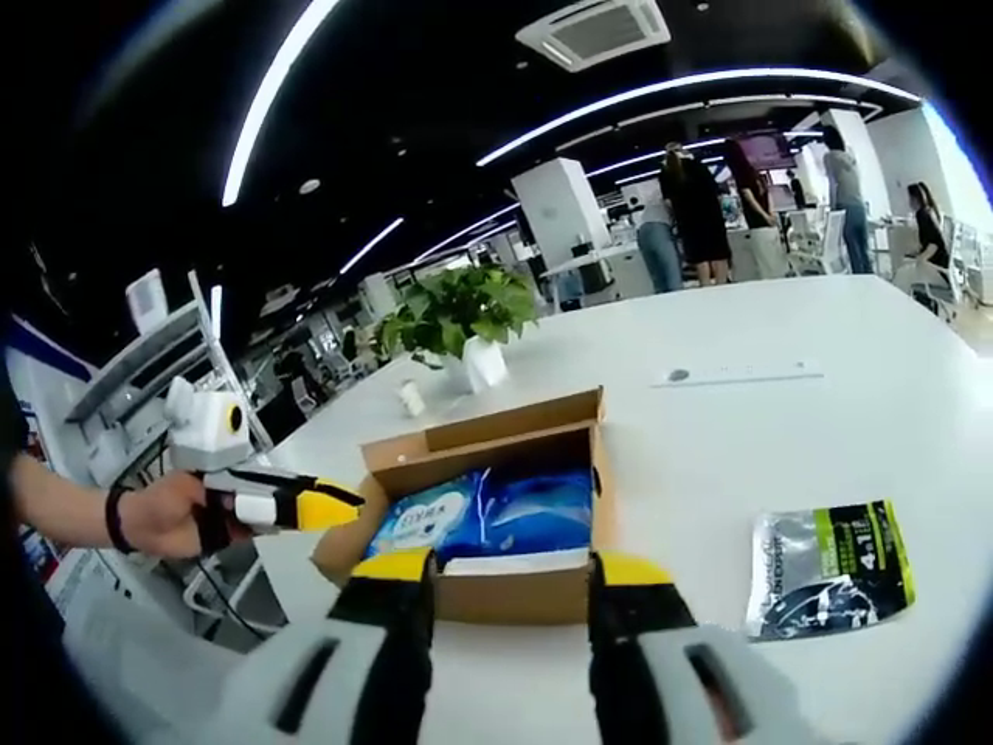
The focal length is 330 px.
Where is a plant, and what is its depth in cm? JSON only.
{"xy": [460, 314], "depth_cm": 66.6}
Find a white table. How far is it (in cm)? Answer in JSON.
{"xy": [776, 421], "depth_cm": 29.4}
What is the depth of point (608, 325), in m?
0.859
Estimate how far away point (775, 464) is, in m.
0.248
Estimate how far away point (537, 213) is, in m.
5.123
